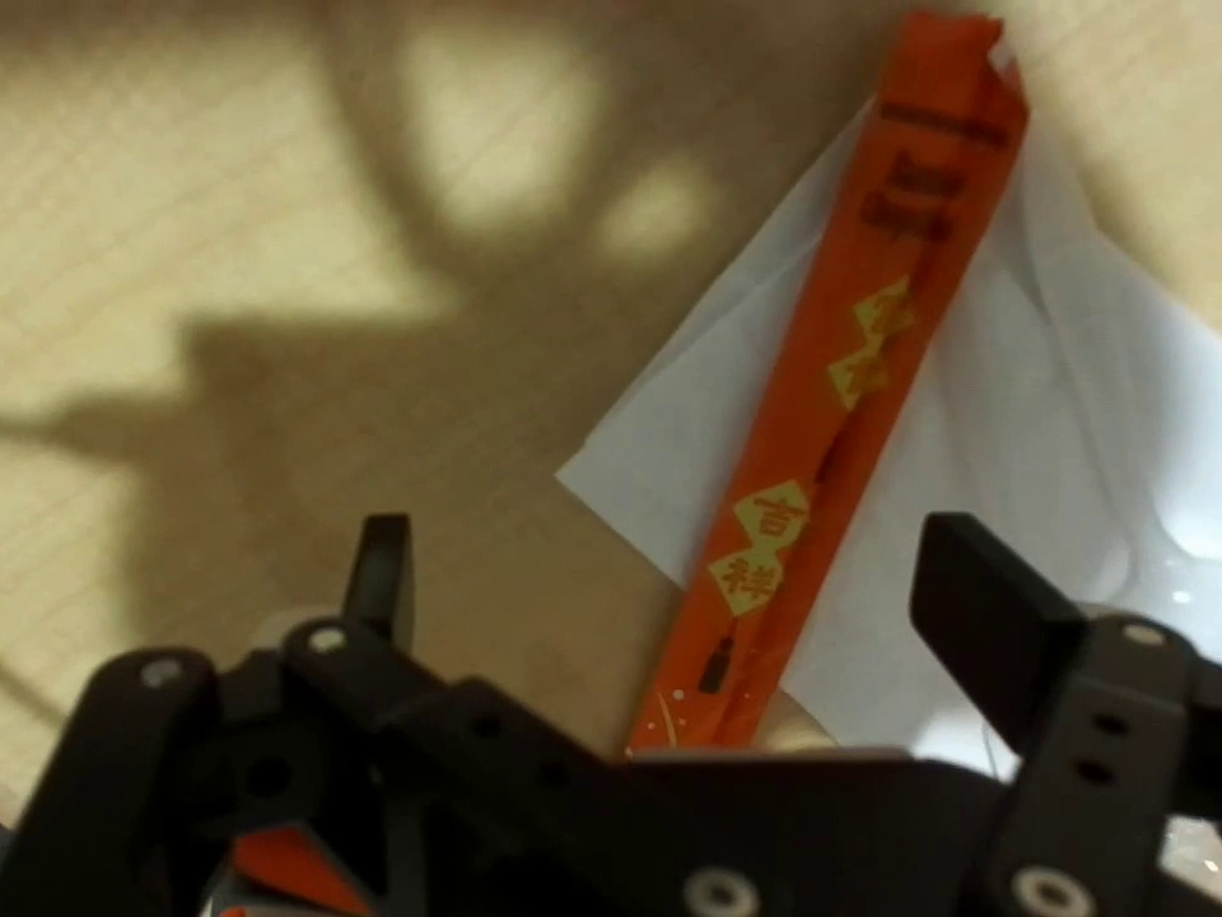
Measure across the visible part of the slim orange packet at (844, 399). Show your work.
Physical span: about 2.6 cm
Edges: (773, 372), (895, 419)
Span in pixels = sqrt((895 - 773)^2 + (419 - 372)^2) = 131 px
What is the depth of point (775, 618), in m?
0.200
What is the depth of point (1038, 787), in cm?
8.3
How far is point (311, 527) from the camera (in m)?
0.205
